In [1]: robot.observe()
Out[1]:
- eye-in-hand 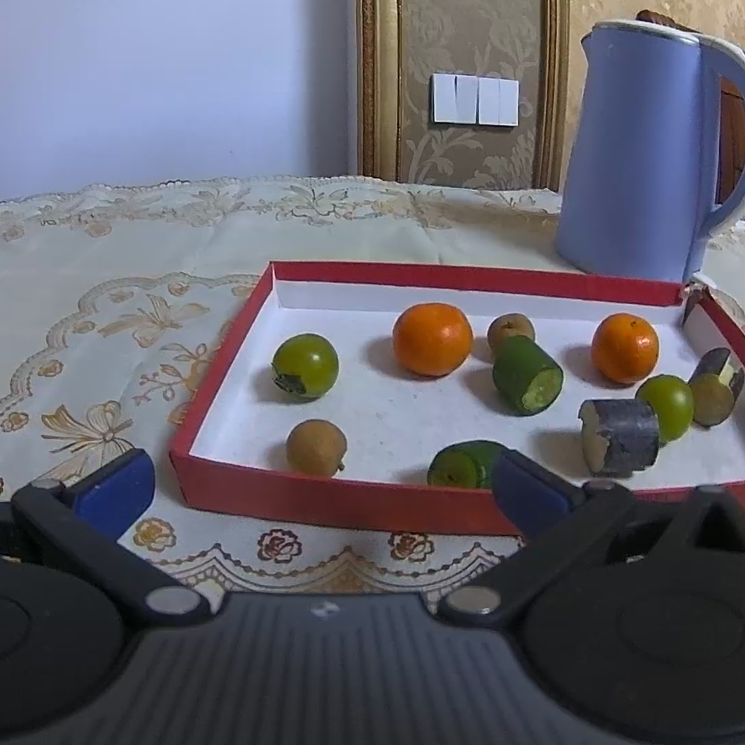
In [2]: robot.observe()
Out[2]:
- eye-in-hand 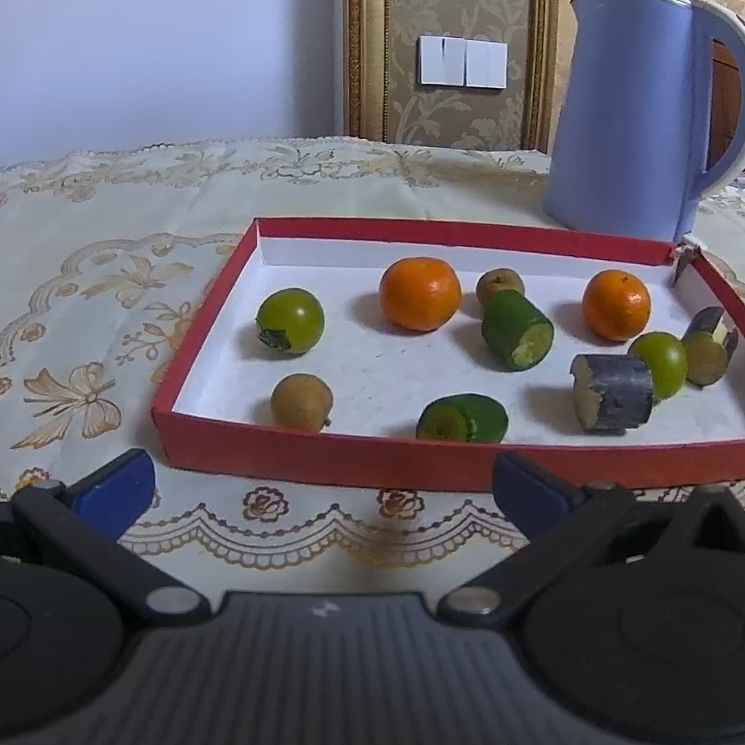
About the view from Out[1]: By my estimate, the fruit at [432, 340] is 269 mm from the camera.
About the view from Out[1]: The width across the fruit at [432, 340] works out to 46 mm.
